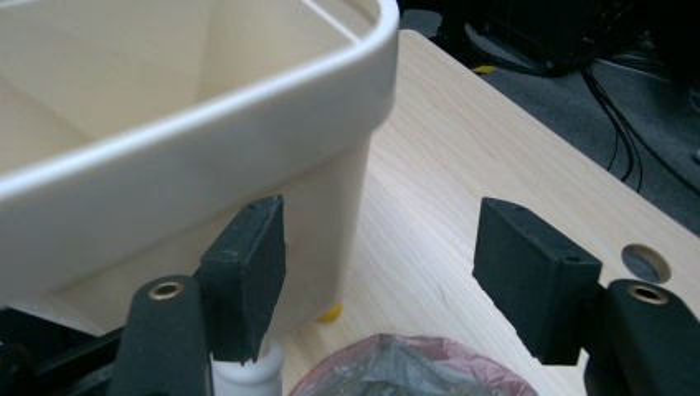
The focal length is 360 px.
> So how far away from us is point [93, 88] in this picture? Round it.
22 centimeters.
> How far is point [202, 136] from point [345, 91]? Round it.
5 centimeters.
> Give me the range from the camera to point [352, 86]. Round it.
11 centimeters.
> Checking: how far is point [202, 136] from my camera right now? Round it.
8 centimeters.
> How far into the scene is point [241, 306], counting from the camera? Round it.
7 centimeters.
